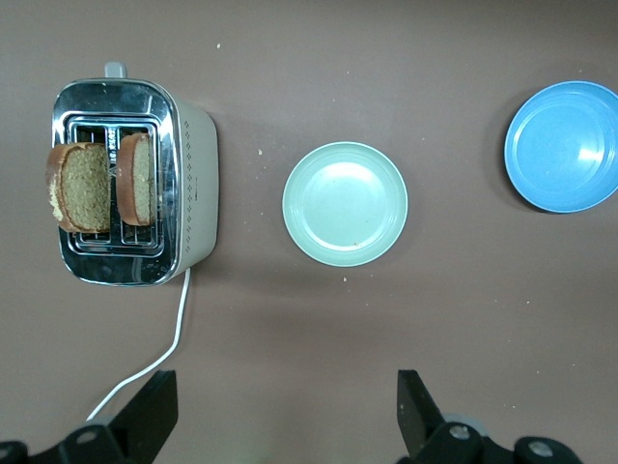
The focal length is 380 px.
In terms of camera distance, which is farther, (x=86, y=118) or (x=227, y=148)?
(x=227, y=148)

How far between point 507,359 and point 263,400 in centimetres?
43.7

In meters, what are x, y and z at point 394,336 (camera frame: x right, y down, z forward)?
(0.143, 0.174, 0.647)

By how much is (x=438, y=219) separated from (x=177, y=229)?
40.7 centimetres

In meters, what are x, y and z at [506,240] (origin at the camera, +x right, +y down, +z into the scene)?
(0.322, 0.007, 0.616)

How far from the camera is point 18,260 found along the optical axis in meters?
0.651

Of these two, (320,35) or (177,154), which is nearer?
(177,154)

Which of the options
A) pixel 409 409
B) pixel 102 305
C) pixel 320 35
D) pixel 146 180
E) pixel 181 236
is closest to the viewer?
pixel 409 409

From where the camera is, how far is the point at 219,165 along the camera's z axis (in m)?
0.615

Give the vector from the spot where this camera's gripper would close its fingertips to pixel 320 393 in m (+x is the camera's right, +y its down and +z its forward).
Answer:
(0.025, 0.220, 0.502)

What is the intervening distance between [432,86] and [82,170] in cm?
50.6

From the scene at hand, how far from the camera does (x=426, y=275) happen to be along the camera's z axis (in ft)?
2.067

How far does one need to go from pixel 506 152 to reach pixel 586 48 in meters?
0.194

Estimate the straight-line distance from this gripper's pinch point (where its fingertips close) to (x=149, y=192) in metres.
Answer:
0.348

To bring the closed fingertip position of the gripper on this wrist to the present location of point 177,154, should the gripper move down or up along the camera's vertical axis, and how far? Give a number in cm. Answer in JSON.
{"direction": "up", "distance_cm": 15.9}

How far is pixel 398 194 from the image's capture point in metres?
0.595

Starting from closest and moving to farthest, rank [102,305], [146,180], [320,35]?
[146,180], [320,35], [102,305]

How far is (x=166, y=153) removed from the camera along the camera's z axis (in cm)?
43.7

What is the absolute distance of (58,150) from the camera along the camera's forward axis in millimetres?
404

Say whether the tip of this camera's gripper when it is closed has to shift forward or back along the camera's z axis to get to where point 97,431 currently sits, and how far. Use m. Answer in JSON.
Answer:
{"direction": "back", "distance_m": 0.058}

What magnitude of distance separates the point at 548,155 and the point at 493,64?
0.168 meters

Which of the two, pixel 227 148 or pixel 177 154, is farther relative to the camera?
pixel 227 148

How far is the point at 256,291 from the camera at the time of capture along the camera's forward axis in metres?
0.643

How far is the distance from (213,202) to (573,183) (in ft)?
1.878

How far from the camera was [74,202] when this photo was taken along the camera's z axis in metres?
0.418

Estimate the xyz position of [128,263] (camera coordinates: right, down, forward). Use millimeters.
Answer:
(-225, 34, 457)

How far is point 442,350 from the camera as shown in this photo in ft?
2.125
